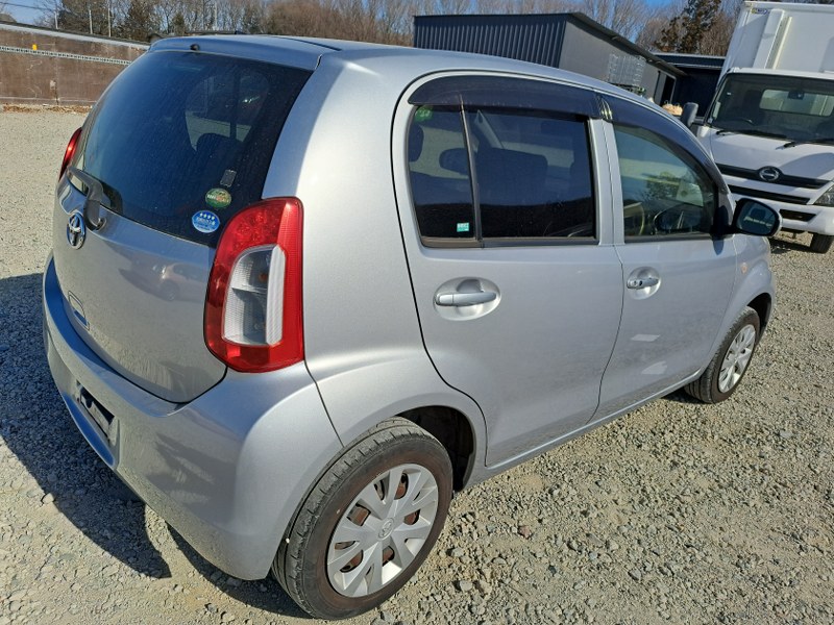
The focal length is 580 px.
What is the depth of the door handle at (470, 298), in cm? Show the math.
Edge pixels: (435, 300), (498, 297)
Actual size ≈ 15.7 cm
Size in pixels = √((498 - 435)² + (300 - 297)²) = 63 px
Distance = focal length · actual size / size in pixels = 580 · 15.7 / 63 = 144.5 cm
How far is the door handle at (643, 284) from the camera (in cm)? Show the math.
Edge pixels: (626, 285), (659, 280)
Actual size ≈ 12.0 cm
Size in pixels = √((659 - 626)² + (285 - 280)²) = 33 px
Distance = focal length · actual size / size in pixels = 580 · 12.0 / 33 = 210.9 cm
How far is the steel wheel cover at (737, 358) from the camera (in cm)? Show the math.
Edge pixels: (752, 325), (722, 393)
Actual size ≈ 40.8 cm
Size in pixels = √((752 - 722)² + (393 - 325)²) = 74 px
Distance = focal length · actual size / size in pixels = 580 · 40.8 / 74 = 319.8 cm
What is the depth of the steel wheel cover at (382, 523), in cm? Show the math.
Edge pixels: (427, 469), (338, 593)
Actual size ≈ 41.5 cm
Size in pixels = √((427 - 338)² + (593 - 469)²) = 153 px
Distance = focal length · actual size / size in pixels = 580 · 41.5 / 153 = 157.3 cm
